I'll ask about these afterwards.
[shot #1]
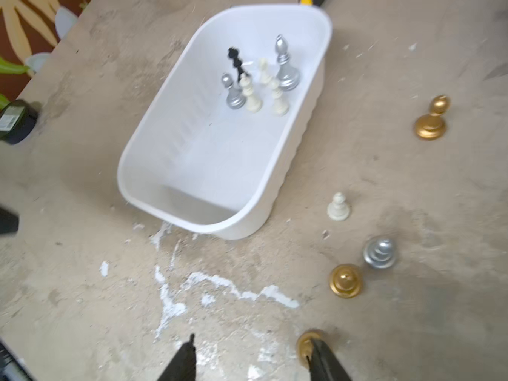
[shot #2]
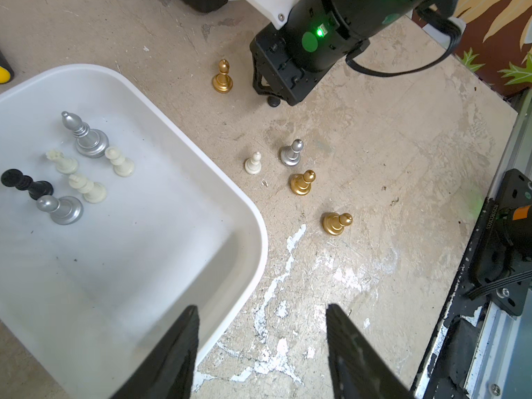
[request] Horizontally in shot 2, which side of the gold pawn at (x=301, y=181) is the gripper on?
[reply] Left.
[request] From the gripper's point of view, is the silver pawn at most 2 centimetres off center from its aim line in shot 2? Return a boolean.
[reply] False
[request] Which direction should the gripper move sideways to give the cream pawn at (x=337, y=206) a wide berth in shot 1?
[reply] Left.
